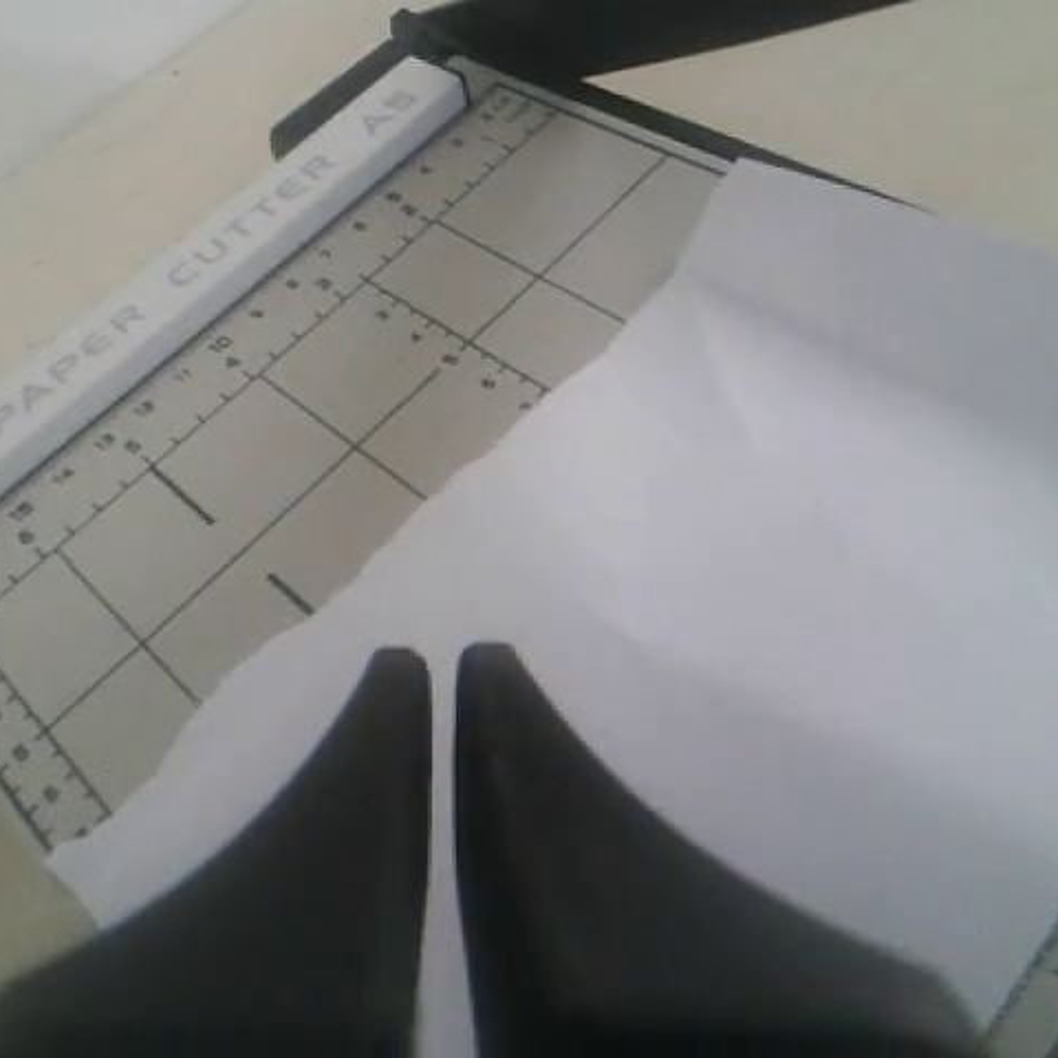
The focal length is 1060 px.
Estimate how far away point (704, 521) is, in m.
0.168
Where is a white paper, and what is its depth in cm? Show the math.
Pixel: (814, 552)
Edge pixels: (480, 464), (1006, 988)
Apparent span = √((1006 - 480)² + (988 - 464)²) = 742 px
True span ≈ 10.3 cm
Distance from the camera = focal length · true span / apparent span = 1060 · 10.3 / 742 = 14.7 cm
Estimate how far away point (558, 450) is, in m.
0.182
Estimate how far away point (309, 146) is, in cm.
23.4
